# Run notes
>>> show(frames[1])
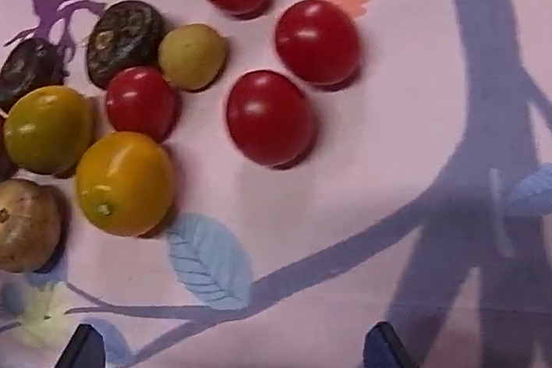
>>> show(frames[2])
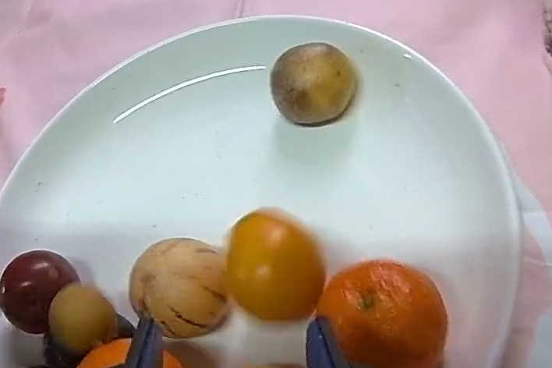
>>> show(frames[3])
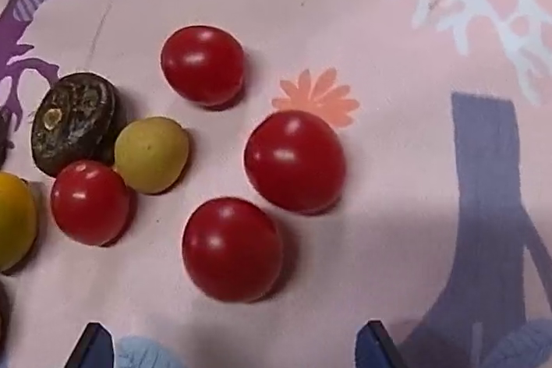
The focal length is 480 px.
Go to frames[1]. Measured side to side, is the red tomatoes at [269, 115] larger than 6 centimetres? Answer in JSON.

{"estimate": false}

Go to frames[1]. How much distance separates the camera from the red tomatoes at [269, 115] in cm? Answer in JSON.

{"estimate_cm": 15}

